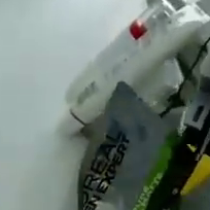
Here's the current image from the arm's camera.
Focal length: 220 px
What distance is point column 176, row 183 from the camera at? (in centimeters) 18.1
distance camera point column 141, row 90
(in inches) 8.1
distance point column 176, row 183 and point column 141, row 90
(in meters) 0.091
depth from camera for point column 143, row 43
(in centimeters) 16.8
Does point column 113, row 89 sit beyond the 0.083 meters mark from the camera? Yes.
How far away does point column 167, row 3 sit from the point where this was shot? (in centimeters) 20.2
